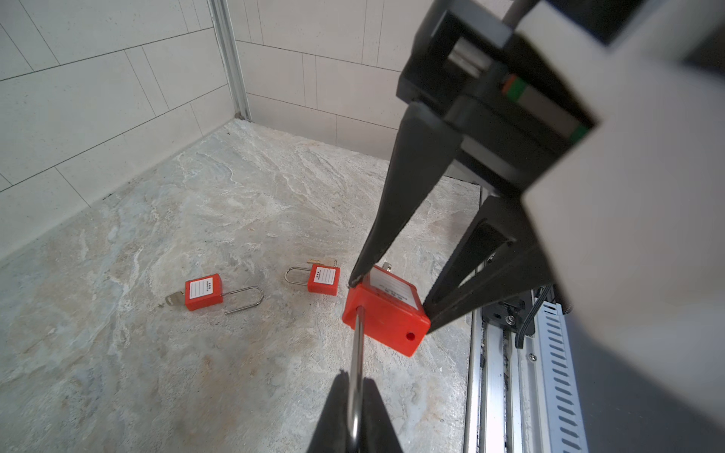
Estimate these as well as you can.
> What distance separates the white sticker at (x=202, y=287) from the camera? In cm, please.
37.2 cm
> My fingers vs the white sticker at (x=202, y=287): how far apart, left to right? In cm, please.
21.2 cm to the left
